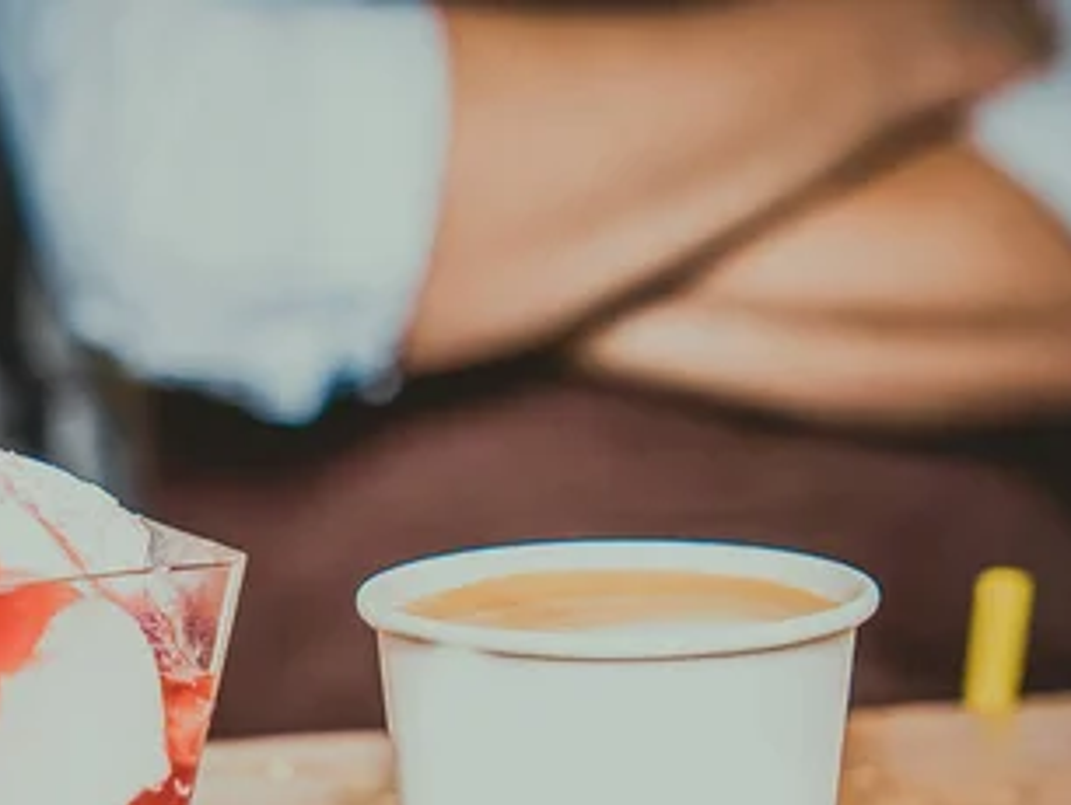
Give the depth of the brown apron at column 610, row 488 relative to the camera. 38 inches
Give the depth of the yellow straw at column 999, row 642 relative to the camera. 24 inches
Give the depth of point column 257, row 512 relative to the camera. 37 inches
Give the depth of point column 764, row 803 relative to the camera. 16 inches
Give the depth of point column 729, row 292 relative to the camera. 37 inches
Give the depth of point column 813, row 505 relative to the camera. 39 inches
